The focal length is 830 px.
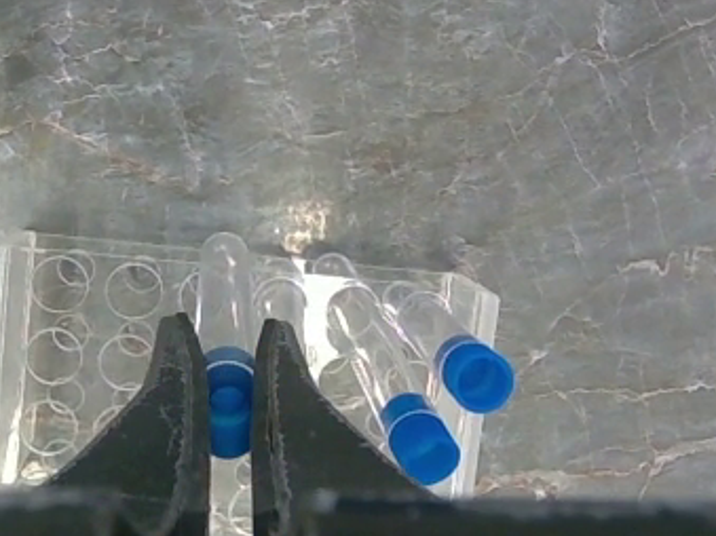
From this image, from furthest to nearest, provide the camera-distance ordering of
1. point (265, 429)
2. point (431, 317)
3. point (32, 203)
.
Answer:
1. point (431, 317)
2. point (32, 203)
3. point (265, 429)

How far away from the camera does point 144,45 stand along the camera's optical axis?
227 mm

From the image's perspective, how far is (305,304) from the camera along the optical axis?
24.6cm

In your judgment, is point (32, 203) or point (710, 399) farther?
point (710, 399)

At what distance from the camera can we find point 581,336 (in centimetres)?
26.7

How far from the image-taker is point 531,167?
0.836 ft

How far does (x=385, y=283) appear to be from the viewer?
25.0 cm

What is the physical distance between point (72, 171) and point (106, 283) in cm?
3.4

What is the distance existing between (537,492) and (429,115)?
12.4 cm

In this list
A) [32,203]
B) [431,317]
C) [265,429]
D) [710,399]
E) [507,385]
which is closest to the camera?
[265,429]

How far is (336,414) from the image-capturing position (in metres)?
0.10

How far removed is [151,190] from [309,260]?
0.05 meters

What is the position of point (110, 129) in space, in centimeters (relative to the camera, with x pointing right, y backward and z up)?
(-7.1, -22.9, 4.0)

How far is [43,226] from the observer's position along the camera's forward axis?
0.755 ft

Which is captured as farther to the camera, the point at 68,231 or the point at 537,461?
the point at 537,461

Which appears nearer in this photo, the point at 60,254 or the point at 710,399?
the point at 60,254

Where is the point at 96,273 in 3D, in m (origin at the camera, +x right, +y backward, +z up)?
(-0.077, -0.235, -0.002)

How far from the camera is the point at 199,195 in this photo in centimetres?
23.7

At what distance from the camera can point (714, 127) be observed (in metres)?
0.26

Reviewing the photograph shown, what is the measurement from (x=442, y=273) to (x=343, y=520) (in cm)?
22.1

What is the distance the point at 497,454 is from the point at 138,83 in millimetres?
158

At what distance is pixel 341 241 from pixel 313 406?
14.6cm

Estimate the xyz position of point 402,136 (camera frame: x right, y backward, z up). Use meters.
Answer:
(0.013, -0.246, 0.039)
